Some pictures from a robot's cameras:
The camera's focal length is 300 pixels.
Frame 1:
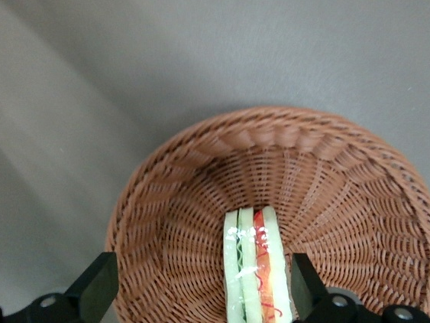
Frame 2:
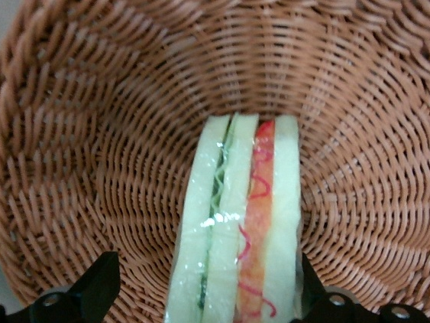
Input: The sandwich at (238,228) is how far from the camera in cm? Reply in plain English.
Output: The sandwich at (238,228) sits about 12.3 cm away.
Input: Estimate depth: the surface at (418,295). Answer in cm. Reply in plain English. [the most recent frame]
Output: It's roughly 17.8 cm from the lens.
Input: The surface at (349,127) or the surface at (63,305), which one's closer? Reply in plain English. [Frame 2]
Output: The surface at (63,305), it seems.
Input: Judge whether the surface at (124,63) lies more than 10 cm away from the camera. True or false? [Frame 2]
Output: true
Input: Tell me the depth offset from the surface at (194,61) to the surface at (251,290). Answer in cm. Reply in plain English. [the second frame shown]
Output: -4.7 cm, approximately.
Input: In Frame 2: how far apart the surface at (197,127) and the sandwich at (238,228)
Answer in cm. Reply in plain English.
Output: 7.0 cm or so.
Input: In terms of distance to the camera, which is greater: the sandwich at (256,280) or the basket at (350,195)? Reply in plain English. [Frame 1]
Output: That would be the basket.
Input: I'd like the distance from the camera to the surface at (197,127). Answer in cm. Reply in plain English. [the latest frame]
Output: It's 17.1 cm away.
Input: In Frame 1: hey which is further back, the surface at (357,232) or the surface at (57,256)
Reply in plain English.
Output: My answer is the surface at (57,256).
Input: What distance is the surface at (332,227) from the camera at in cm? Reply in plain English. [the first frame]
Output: Maybe 27.8 cm.
